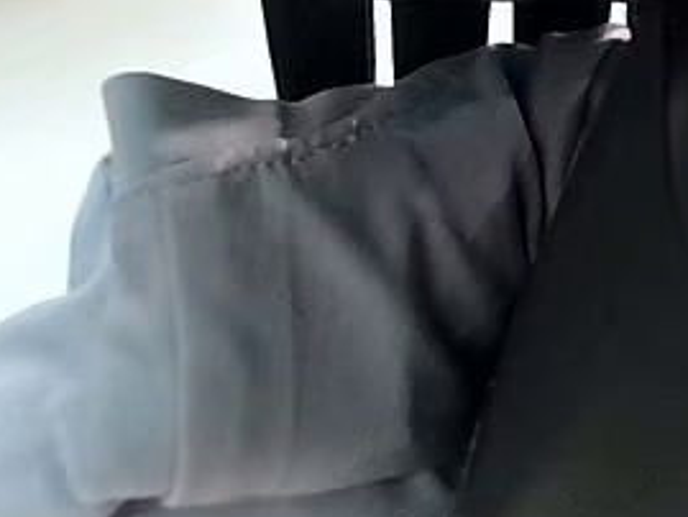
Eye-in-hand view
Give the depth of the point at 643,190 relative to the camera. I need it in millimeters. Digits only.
72

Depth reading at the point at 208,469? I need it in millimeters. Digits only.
101

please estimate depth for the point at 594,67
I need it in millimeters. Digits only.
88

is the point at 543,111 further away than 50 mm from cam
Yes

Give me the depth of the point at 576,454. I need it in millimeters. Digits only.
87

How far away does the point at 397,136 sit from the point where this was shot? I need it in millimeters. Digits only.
91

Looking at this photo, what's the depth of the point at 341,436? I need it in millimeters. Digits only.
98

